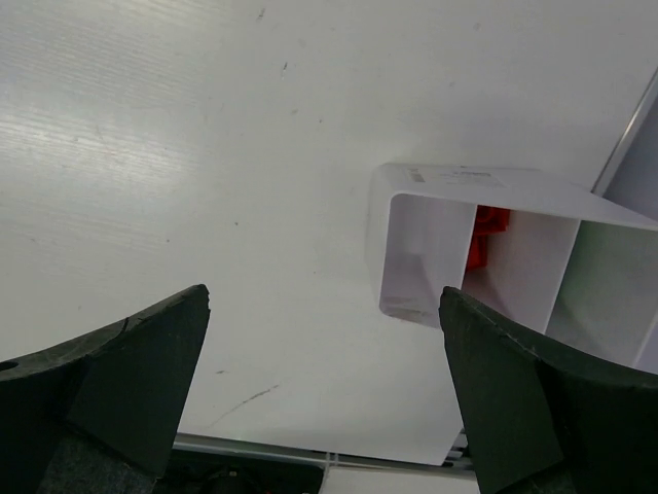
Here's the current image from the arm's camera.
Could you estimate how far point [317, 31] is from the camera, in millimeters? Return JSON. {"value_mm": 271}
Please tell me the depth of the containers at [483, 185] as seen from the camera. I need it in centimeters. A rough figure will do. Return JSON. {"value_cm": 27}
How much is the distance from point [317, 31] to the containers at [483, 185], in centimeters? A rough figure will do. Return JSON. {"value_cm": 15}
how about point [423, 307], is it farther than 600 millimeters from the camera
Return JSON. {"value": false}
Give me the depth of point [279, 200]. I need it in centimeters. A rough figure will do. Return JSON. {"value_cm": 32}
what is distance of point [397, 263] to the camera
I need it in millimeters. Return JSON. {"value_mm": 346}
